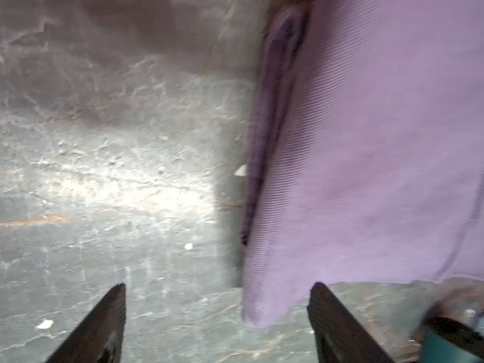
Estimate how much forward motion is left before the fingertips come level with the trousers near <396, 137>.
7.6 cm
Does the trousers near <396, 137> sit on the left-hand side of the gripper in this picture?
No
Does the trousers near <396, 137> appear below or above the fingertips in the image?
Above
